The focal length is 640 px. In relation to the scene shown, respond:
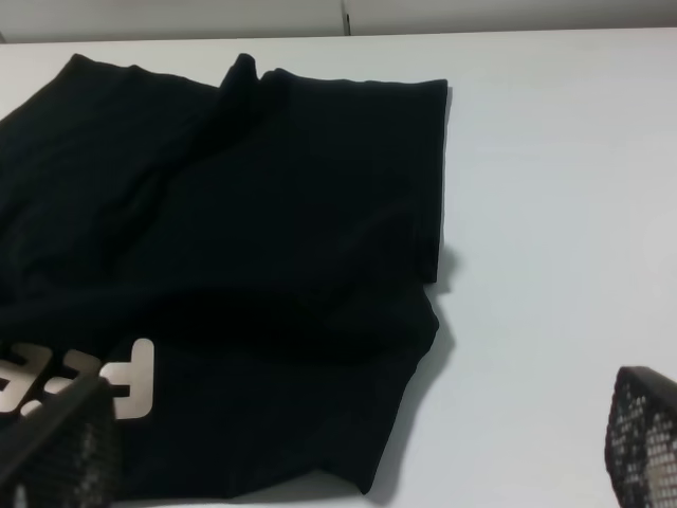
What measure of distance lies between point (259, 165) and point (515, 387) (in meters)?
0.259

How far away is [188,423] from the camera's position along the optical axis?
0.393 m

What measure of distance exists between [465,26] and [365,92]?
0.525ft

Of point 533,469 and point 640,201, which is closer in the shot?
point 533,469

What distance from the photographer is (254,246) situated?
18.31 inches

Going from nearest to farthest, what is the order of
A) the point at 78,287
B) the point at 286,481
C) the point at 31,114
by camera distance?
the point at 286,481 < the point at 78,287 < the point at 31,114

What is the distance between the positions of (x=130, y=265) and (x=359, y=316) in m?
0.180

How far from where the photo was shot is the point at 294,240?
1.525 ft

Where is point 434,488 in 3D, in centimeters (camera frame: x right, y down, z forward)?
(5.3, 13.3, 37.0)

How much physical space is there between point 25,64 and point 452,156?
47.8 cm

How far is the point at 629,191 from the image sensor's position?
502 mm

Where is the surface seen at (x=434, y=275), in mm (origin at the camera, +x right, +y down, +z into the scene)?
(67, 15, 460)

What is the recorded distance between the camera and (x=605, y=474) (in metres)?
0.364

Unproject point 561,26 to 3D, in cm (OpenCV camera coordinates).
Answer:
(22.5, -23.3, 66.6)

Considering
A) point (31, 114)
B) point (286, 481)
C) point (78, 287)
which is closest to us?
point (286, 481)

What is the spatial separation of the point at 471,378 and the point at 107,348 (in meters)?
0.239

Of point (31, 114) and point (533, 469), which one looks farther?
point (31, 114)

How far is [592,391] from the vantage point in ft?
1.307

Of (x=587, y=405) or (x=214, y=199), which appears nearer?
(x=587, y=405)

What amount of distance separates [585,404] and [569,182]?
19.3 cm

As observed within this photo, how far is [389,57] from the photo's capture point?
648 mm

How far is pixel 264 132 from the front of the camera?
546mm

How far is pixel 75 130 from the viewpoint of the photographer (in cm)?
58.1
